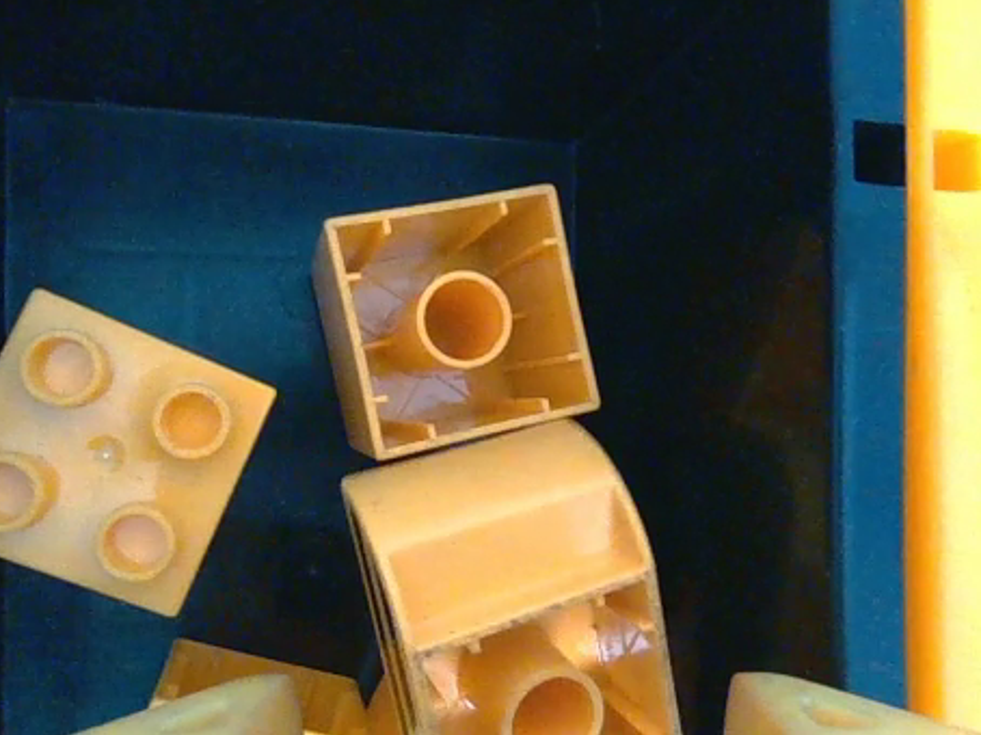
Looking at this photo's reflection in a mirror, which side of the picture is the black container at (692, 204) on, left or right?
left

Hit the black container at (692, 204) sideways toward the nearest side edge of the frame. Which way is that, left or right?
right

